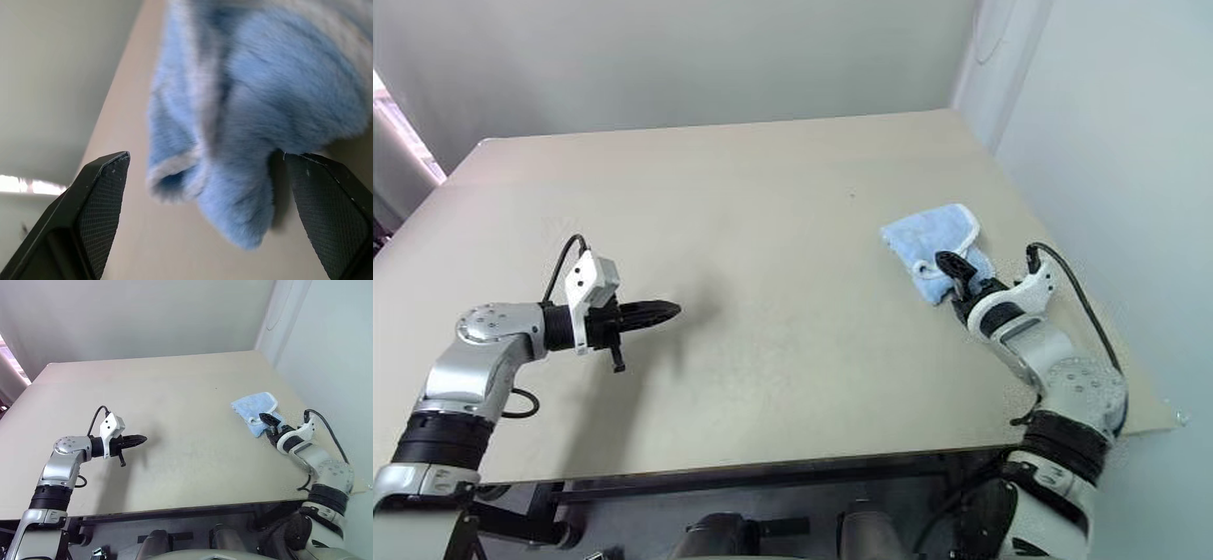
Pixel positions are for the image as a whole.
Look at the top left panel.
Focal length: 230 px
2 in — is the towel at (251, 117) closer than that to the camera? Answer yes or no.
No
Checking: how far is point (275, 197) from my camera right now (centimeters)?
I'd say 11.4 cm.
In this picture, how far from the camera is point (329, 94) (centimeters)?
Looks like 7.3 cm.
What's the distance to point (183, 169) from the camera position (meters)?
Around 0.124 m.
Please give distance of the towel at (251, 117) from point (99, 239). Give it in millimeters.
About 65 mm apart.
